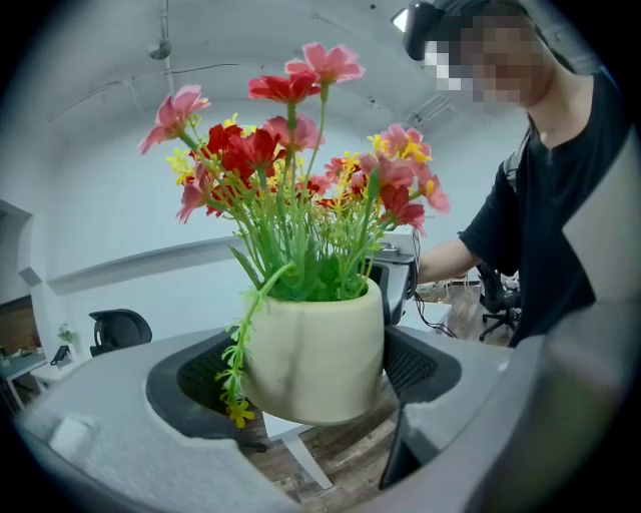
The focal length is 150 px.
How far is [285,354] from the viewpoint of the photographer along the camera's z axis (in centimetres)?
6.2

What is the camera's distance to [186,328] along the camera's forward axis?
928 millimetres

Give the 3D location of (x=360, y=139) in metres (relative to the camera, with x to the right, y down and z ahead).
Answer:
(0.626, -1.659, 1.866)

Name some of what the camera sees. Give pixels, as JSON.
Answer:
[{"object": "small yellow bloom", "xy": [237, 409]}]

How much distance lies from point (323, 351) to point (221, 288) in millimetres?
1324

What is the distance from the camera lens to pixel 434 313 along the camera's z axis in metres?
0.670

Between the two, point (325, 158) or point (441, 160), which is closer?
point (325, 158)

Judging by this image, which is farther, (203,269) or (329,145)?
(329,145)

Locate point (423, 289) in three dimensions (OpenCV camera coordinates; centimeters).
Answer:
(169.5, 57.5, 210.3)

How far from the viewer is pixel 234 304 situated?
1130 mm

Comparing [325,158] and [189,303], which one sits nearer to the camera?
[189,303]

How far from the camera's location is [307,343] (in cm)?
6.1

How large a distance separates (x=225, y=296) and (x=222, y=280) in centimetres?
13.4

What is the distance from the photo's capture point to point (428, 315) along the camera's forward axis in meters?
0.675

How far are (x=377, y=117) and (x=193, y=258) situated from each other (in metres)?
3.054

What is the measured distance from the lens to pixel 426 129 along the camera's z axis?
2.085 metres

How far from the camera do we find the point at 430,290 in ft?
6.777

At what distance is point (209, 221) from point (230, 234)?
0.639 feet
